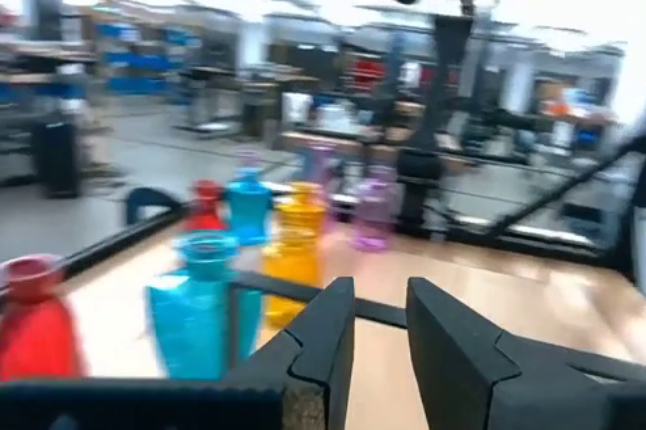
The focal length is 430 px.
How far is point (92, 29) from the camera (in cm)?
449.0
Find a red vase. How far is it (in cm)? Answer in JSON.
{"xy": [37, 348], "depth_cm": 28.0}
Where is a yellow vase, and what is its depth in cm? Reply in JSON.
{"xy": [302, 207], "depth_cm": 60.4}
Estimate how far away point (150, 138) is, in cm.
504.7
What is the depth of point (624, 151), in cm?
69.0
